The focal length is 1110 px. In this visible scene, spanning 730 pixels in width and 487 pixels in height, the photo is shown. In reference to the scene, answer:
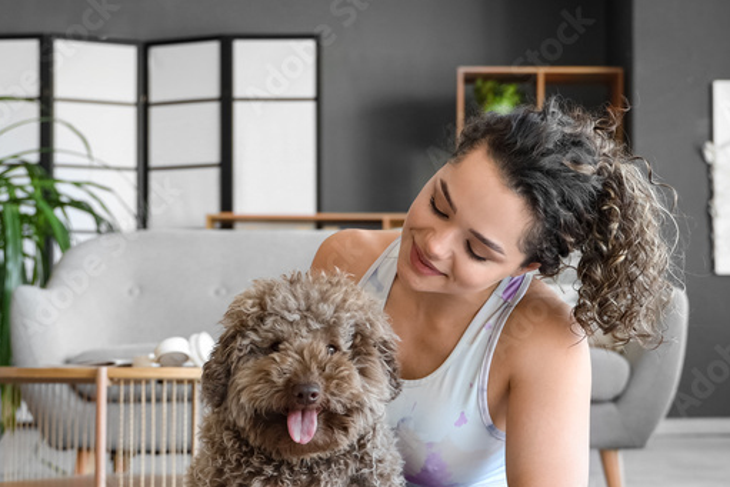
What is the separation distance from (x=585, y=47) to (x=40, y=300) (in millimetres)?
4802

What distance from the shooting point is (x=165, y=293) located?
4263 mm

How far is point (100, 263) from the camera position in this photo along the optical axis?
428 centimetres

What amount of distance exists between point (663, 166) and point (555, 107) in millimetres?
5230

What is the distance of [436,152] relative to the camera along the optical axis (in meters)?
7.36

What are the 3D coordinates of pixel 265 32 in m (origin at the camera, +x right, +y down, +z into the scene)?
(-0.66, -1.41, 7.56)

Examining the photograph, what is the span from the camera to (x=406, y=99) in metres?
7.47

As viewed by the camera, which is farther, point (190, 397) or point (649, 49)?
point (649, 49)

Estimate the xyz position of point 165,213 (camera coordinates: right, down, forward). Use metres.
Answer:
(-1.33, -0.20, 7.51)

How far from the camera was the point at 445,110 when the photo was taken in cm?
744

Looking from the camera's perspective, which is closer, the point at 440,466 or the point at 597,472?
the point at 440,466

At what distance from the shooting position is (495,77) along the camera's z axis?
275 inches

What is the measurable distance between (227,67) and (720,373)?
3690 millimetres

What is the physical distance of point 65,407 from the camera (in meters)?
3.33

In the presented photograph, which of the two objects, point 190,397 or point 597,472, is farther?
point 597,472

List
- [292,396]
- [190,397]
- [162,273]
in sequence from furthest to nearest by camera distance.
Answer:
[162,273] → [190,397] → [292,396]

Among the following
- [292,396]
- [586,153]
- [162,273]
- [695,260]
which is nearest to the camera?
[292,396]

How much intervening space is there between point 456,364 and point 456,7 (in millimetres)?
6294

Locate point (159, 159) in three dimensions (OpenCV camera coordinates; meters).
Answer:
(-1.38, -0.56, 7.57)

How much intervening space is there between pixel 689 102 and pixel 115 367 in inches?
187

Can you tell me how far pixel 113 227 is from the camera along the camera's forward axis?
15.0 feet

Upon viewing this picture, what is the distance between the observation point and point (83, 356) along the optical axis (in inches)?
145

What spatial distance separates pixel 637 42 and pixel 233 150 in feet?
8.77
